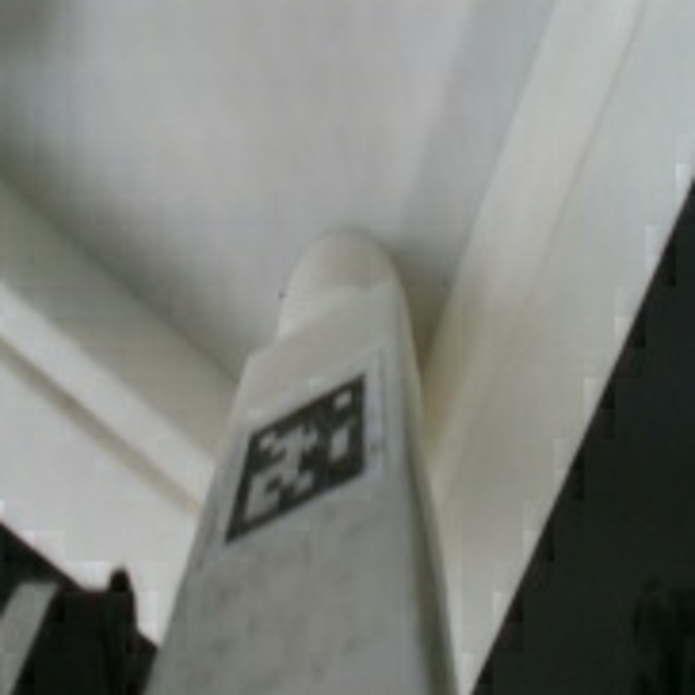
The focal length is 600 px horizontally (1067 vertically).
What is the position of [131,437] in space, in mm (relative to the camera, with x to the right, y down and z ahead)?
(-45, 10, 125)

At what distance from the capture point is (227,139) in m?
0.139

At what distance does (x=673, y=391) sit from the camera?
158 millimetres

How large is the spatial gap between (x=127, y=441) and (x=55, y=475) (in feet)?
0.053

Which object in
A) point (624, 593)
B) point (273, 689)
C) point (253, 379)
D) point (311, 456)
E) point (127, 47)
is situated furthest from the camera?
point (624, 593)

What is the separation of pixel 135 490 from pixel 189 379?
0.018m

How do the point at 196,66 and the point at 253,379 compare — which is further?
the point at 196,66

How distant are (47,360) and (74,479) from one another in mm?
15

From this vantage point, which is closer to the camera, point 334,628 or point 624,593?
point 334,628

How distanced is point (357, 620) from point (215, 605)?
0.020m

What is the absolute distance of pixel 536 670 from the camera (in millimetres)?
174

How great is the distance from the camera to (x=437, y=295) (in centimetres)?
14.7

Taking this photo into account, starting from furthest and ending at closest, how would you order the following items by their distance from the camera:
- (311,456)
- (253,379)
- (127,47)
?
(127,47) → (253,379) → (311,456)

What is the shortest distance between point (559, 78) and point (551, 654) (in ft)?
0.316

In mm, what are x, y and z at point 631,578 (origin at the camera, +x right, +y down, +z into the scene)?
(78, 36, 169)

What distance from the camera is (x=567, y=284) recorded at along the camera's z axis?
0.398ft

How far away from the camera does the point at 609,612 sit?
0.171m

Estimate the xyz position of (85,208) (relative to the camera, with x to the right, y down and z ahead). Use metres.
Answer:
(-0.061, -0.018, 0.141)

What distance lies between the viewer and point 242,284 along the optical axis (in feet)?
0.479

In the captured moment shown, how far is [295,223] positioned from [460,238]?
0.130ft

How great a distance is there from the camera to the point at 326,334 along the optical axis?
0.111 meters

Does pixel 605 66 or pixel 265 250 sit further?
pixel 265 250

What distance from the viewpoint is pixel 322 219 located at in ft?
0.470
